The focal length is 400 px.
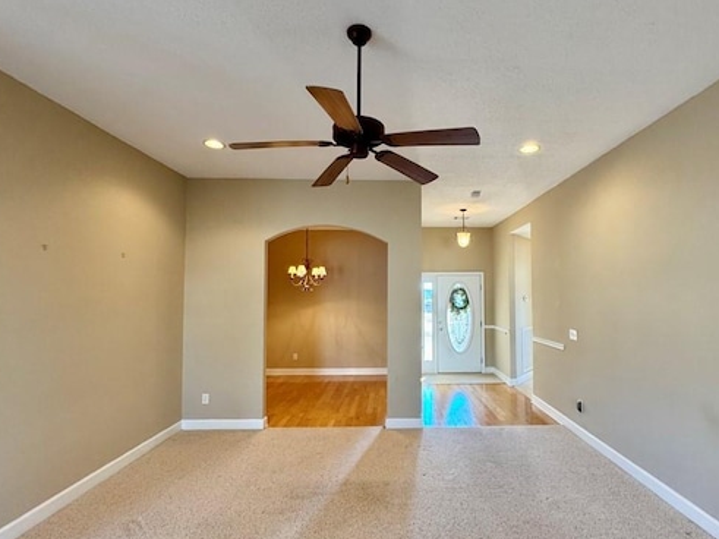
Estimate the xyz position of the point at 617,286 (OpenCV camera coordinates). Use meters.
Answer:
(2.29, 0.15, 3.36)

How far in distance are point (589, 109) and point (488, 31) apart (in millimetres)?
1227

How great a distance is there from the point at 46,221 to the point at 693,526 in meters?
4.72

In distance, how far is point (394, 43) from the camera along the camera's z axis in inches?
84.5

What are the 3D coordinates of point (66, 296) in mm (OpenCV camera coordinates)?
(-2091, 201, 3154)

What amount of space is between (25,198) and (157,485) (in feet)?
7.48

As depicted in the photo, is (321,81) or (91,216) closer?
(321,81)

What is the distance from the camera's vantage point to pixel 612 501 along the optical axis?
2.72 m

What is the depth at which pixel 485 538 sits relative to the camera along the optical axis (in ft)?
7.83

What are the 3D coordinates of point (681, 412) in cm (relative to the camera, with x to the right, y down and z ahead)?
(223, 99, 256)

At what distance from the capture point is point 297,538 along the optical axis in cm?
251

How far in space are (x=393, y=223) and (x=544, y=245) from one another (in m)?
2.06

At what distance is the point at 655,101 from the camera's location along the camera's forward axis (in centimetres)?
259

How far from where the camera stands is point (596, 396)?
3.68 metres

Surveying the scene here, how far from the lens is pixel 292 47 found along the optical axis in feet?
7.33

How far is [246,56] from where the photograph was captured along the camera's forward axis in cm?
236

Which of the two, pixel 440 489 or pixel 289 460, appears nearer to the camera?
pixel 440 489

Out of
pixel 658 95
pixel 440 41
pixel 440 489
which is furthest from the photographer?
pixel 440 489

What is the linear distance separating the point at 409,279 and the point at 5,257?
3.30 m

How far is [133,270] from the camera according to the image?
12.9 feet

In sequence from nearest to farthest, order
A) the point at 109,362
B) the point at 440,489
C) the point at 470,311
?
the point at 440,489 < the point at 109,362 < the point at 470,311

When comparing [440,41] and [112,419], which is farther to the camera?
[112,419]

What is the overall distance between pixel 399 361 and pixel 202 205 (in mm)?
2831
